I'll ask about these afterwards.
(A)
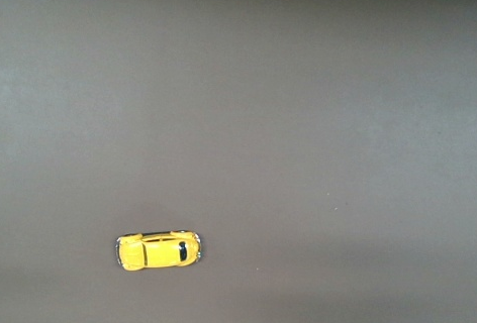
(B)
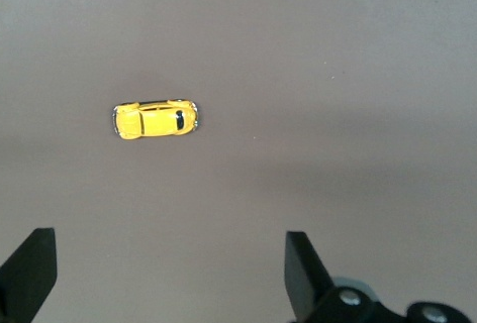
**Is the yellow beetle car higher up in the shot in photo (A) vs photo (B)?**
no

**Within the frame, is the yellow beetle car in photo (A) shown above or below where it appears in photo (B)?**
below

